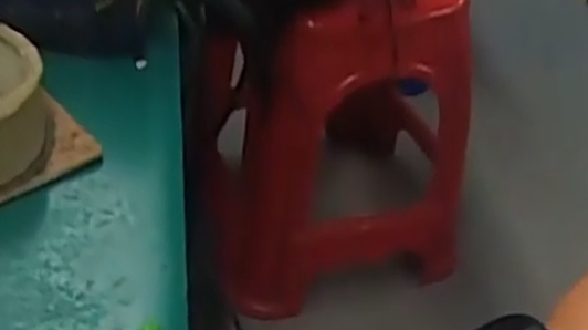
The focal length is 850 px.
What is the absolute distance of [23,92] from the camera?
1.223 feet

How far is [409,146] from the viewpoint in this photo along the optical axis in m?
1.605

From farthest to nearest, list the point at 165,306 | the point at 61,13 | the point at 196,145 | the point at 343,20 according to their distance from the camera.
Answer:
1. the point at 196,145
2. the point at 343,20
3. the point at 61,13
4. the point at 165,306

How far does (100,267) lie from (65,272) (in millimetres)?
15

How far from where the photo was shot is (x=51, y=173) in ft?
1.317

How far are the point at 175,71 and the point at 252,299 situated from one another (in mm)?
860

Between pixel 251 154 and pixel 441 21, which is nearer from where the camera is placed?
pixel 441 21

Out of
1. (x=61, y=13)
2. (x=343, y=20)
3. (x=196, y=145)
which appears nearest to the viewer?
(x=61, y=13)

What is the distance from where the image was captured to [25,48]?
40.0 centimetres

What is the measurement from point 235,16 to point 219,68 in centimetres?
13.4

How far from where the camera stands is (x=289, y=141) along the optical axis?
1.360m

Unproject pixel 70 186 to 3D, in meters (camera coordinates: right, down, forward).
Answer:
(-0.106, 0.010, 0.400)

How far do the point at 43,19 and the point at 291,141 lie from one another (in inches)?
35.81

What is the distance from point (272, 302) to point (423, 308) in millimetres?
278

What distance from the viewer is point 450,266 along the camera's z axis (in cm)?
140.2

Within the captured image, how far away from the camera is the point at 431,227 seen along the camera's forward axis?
1.325m

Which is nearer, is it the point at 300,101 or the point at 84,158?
the point at 84,158

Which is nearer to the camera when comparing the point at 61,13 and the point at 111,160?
the point at 111,160

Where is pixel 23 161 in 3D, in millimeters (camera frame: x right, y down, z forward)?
(-126, -2, 390)

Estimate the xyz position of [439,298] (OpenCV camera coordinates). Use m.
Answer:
(0.241, 0.222, 1.441)

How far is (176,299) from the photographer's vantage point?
362 millimetres

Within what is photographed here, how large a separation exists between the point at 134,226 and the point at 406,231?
954 millimetres

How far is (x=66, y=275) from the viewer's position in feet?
1.181
